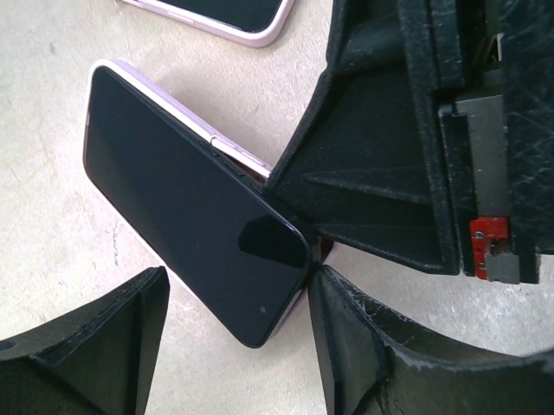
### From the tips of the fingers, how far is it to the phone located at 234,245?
0.012 meters.

